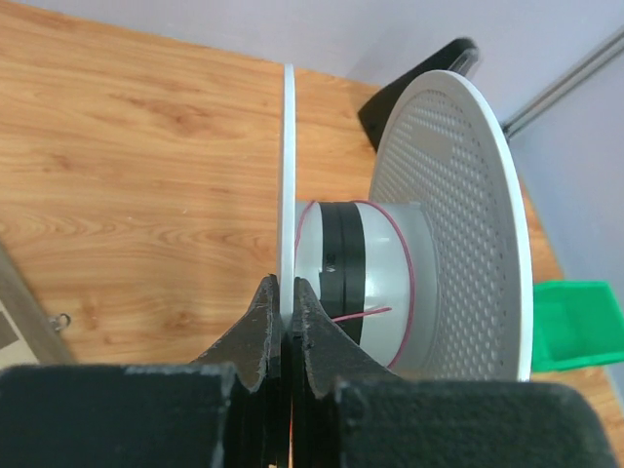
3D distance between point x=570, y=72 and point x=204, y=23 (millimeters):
714
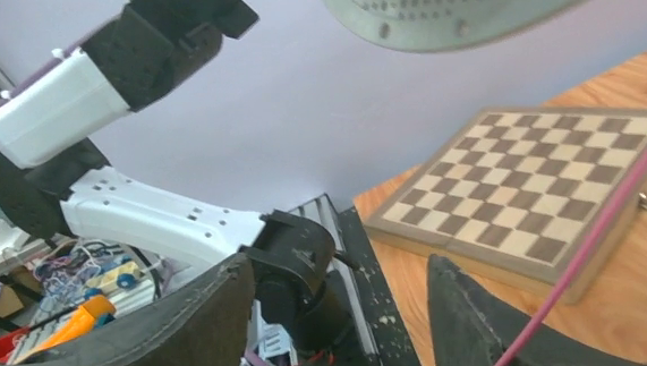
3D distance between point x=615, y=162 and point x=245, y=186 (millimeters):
513
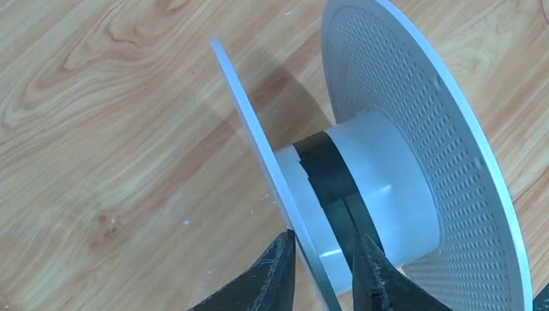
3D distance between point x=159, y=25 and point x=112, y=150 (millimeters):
96
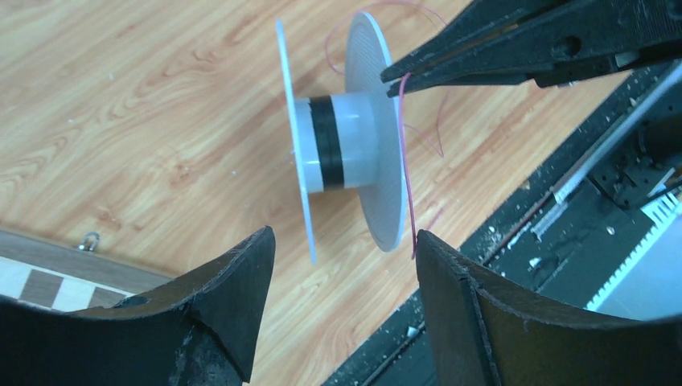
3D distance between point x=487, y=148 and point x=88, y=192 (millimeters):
456
